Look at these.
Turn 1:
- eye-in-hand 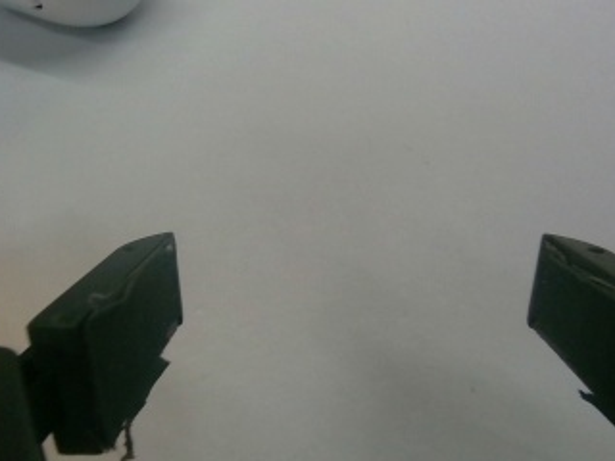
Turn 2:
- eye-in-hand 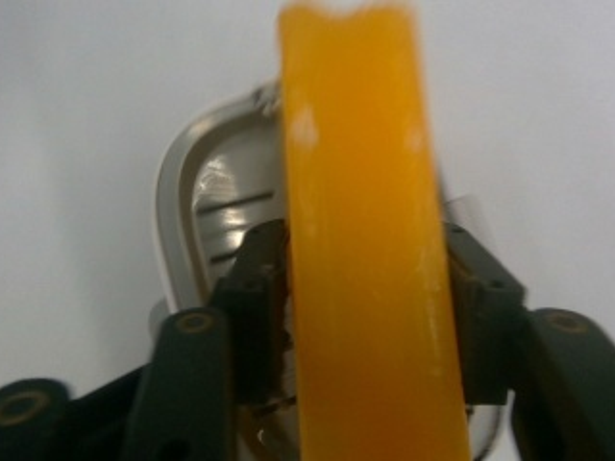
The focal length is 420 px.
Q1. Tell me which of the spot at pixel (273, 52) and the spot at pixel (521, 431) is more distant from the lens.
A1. the spot at pixel (273, 52)

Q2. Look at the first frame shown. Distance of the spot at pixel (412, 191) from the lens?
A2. 7.0 in

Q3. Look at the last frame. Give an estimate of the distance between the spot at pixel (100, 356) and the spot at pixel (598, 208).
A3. 8.5 in

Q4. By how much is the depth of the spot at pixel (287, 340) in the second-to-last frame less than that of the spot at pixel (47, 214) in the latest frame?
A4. 1.0 in

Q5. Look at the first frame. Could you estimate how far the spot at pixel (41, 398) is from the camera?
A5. 2.5 in

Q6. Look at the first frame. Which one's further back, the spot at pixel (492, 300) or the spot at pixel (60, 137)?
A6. the spot at pixel (60, 137)

